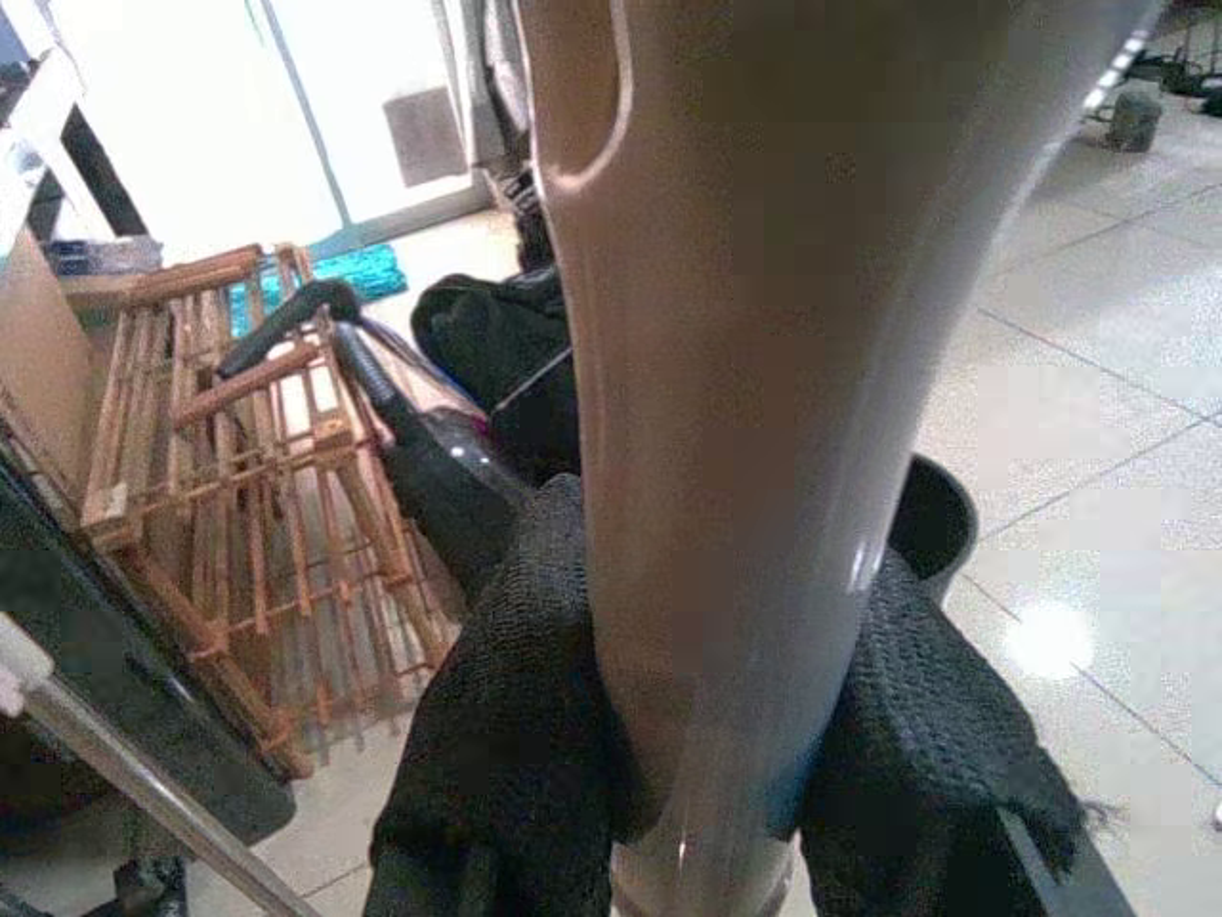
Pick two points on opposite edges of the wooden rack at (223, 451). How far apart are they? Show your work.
Real span ~ 62.7 cm
Opposite edges: (122, 307), (402, 706)
Apparent span = sqrt((402 - 122)**2 + (706 - 307)**2) = 487 px
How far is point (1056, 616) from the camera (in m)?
0.954
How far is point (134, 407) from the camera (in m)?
0.817
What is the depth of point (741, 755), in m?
0.061
